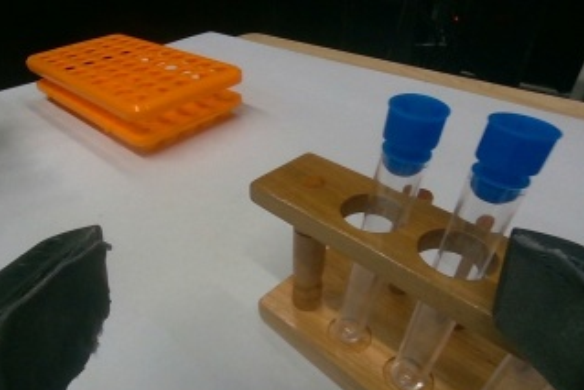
how long is the blue cap at <418, 114>
Measure in cm.
about 2.2 cm
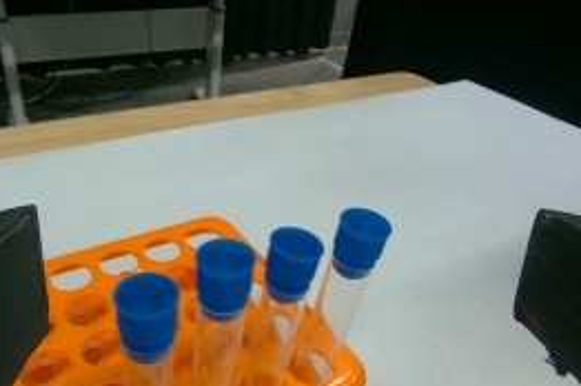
how long is the blue screw cap at <296, 251>
Measure in cm.
about 2.2 cm
